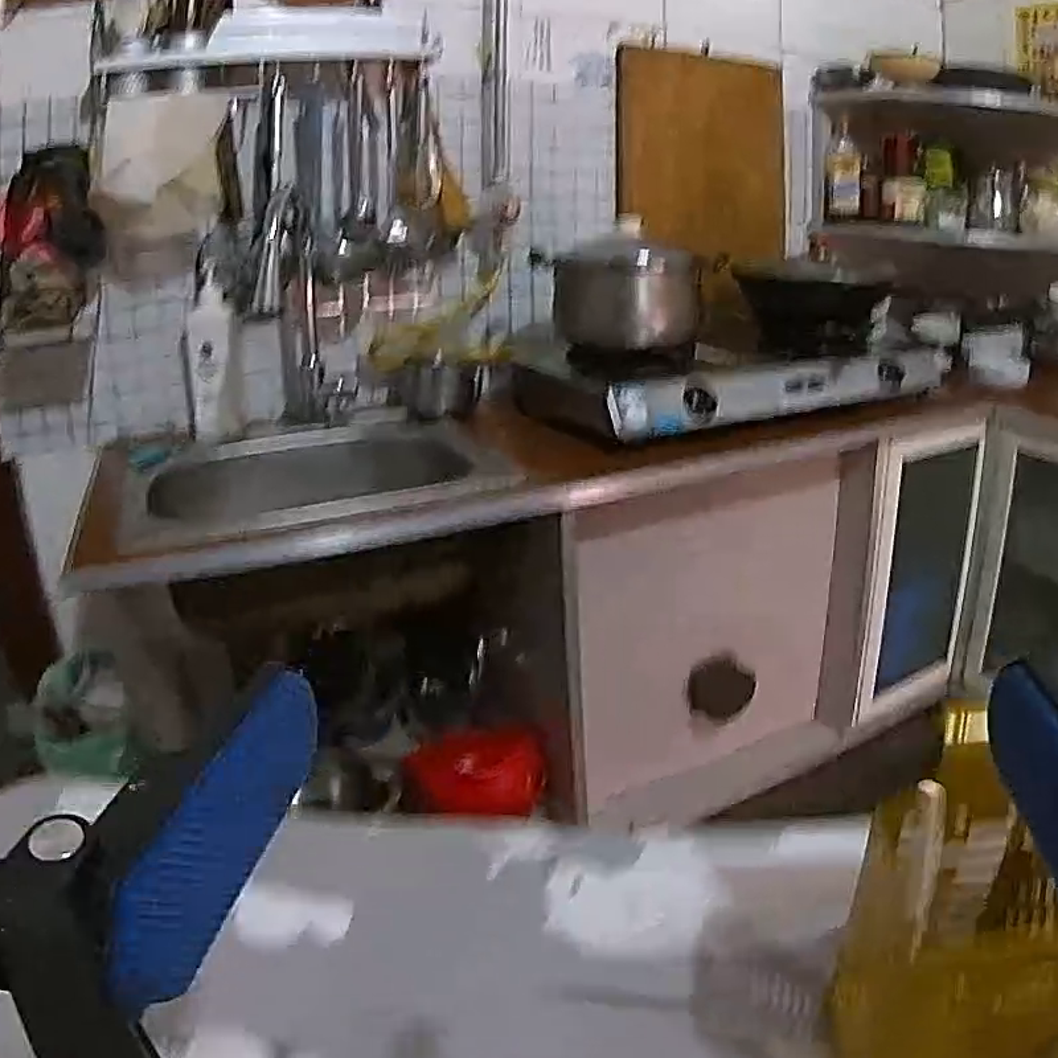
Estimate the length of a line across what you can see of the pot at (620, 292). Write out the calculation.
Actual span ≈ 24.3 cm
Edge pixels: (553, 319), (698, 265)
Span in the image = √((698 − 553)² + (319 − 265)²) = 155 px
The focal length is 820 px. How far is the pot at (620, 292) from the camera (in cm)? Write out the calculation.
Depth = focal length × actual span / span in the image = 820 × 24.3 / 155 = 128.6 cm
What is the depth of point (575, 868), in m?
0.387
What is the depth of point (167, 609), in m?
0.916
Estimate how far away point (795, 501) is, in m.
1.323
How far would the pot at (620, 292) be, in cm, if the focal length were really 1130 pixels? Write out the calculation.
Depth = focal length × actual span / span in the image = 1130 × 24.3 / 155 = 177.2 cm
